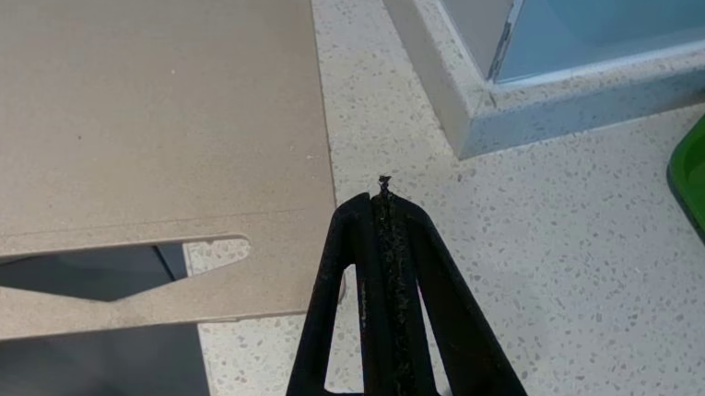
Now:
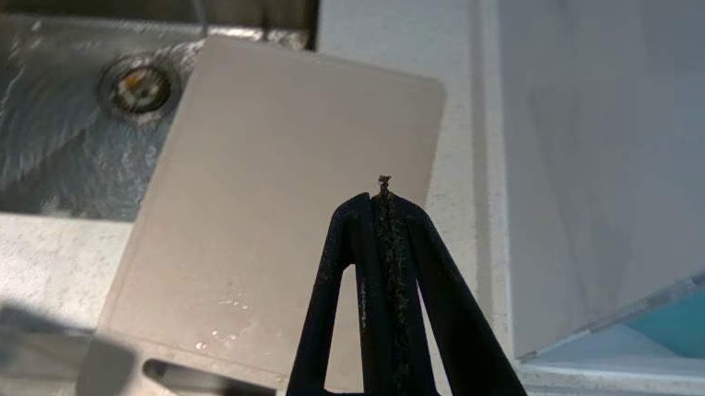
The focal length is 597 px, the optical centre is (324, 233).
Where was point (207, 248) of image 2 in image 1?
[37, 107]
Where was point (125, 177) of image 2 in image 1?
out of view
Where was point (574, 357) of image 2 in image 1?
[563, 12]
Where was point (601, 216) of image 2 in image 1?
out of view
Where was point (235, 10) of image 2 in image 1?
out of view
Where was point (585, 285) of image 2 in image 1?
out of view
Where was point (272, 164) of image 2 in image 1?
out of view
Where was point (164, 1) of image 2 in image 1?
out of view
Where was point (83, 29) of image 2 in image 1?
out of view
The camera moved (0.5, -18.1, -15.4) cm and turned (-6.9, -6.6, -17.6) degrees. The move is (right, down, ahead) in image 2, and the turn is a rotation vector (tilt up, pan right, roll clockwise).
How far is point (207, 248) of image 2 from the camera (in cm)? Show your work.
Same point in image 1: (37, 107)
Lens distortion: small
Corrected for the turn = (37, 107) rotated by (6.9, 6.6, 17.6) degrees = (168, -34)
Shift in y = -34 - 248 = -282 px
Pixels from centre = -34 - 233 = -267 px
Depth = (focal length * move down - pixels from centre * move ahead) / shift = (597 * (-18.1) - (-267) * (-15.4)) / (-282) = (-10805.7 - 4111.8) / (-282) = -14917.5 / (-282) = 52.9 cm
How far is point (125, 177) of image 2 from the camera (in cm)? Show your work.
Same point in image 1: out of view, so can't triangulate
Depth by eye ~ 78.8 cm
